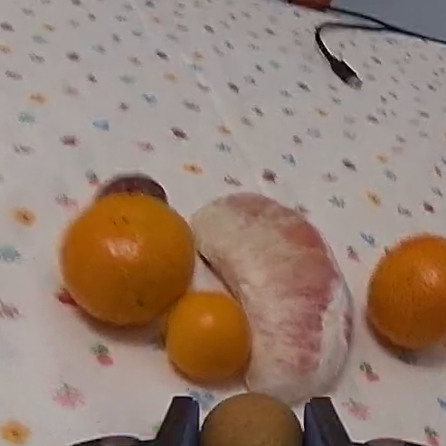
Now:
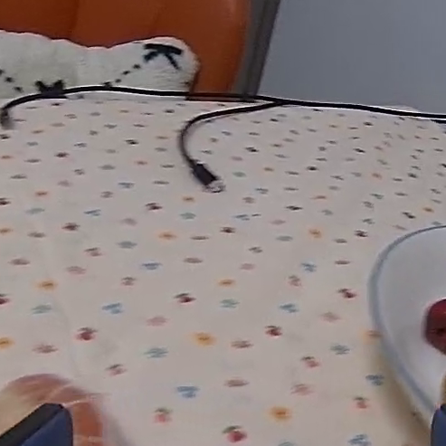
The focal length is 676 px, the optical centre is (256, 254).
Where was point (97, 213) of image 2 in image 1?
[253, 81]
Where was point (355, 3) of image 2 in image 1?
out of view
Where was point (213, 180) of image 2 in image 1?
[351, 76]
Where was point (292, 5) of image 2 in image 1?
out of view
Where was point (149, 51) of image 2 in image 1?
out of view
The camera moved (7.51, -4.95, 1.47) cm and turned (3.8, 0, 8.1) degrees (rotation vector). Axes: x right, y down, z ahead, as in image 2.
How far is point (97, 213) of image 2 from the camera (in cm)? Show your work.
Same point in image 1: (253, 81)
Lens distortion: small
With the camera's turn undone = (253, 81) rotated by (-3.8, 0, -8.1) degrees = (232, 130)
Parallax in x = 232 - 97 = 135 px
Pixels from centre = 232 - 256 = -24 px
Depth = (focal length · move right - pixels from centre · move ahead) / parallax = (676 · 7.51 - (-24) · 1.47) / 135 = (5076.76 - (-35.28)) / 135 = 5112.04 / 135 = 37.9 cm
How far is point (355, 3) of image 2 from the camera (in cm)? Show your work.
Same point in image 1: out of view, so can't triangulate
Depth by eye ≈ 150.1 cm
